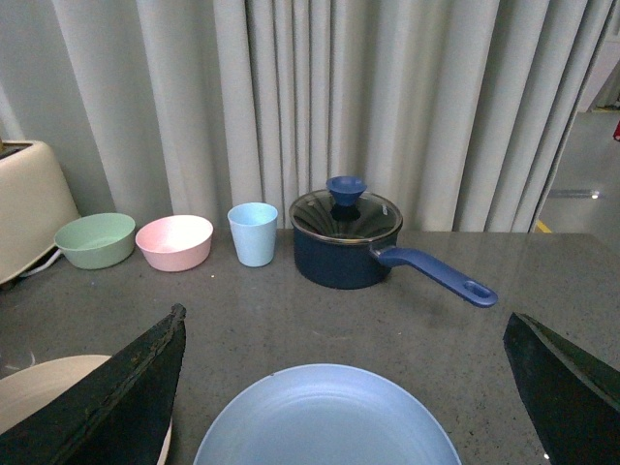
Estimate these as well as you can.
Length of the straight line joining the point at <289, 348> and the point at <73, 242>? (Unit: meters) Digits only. 0.417
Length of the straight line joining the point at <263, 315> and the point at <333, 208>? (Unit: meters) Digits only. 0.195
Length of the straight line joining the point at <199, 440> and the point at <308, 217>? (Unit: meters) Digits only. 0.325
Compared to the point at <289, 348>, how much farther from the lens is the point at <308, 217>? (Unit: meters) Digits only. 0.110
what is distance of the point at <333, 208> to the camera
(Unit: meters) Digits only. 0.598
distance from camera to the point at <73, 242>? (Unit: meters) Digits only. 0.629
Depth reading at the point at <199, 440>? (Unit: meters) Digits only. 0.366
